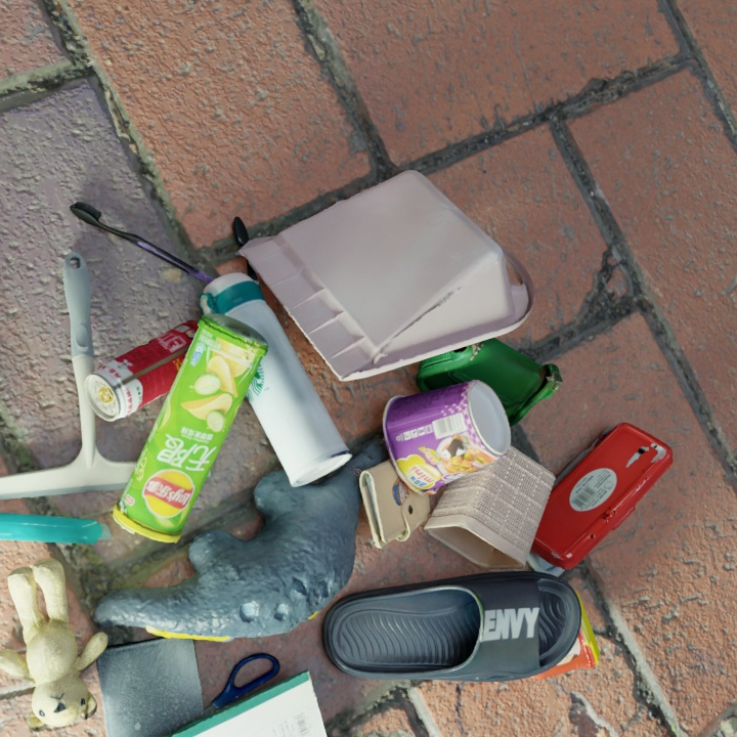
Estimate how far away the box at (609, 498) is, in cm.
107.5
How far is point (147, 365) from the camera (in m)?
0.895
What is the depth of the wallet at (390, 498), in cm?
98.7
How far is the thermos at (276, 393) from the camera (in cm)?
94.8
